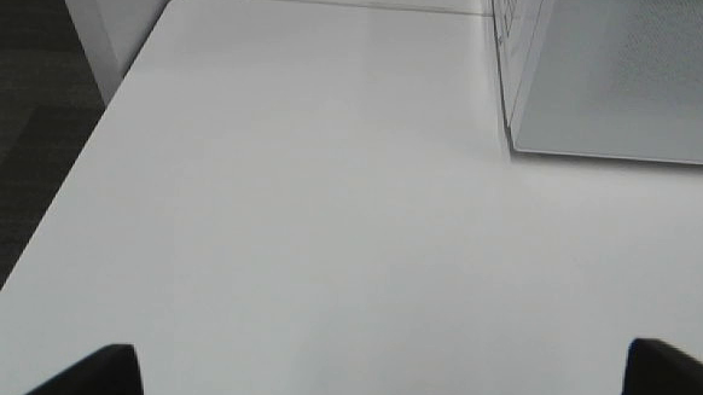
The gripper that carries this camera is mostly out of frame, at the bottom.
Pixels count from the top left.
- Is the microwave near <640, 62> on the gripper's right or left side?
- right
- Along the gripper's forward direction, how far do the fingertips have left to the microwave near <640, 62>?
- The microwave near <640, 62>: 35 cm.
